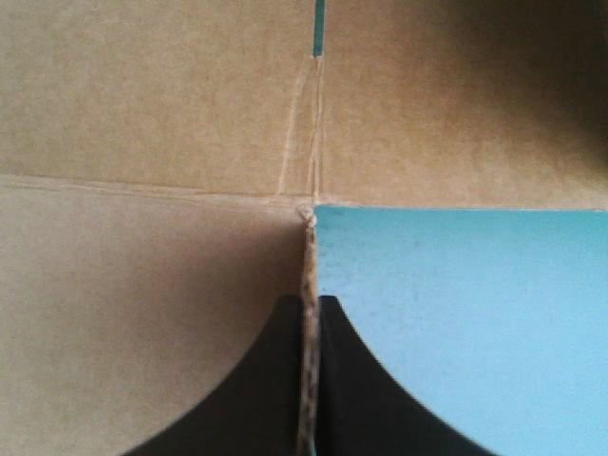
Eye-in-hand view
Taking point (x=387, y=436) as the reference, point (x=257, y=345) is farther away by 1.1 in.
Taking point (x=389, y=438) as the reference, point (x=299, y=354) is farther away by 1.2 in.
Taking point (x=360, y=437) as the reference, point (x=331, y=355) is farther away by 1.0 in.
The camera sees point (x=223, y=417) at a depth of 2.7 in.
The direct distance between point (x=299, y=354) and point (x=331, y=355) works out to 0.3 in.
The vector from point (x=389, y=438) to point (x=257, y=345) has a length of 1.4 in.
Point (x=223, y=417) and point (x=360, y=437) sit about 0.8 in from each other.
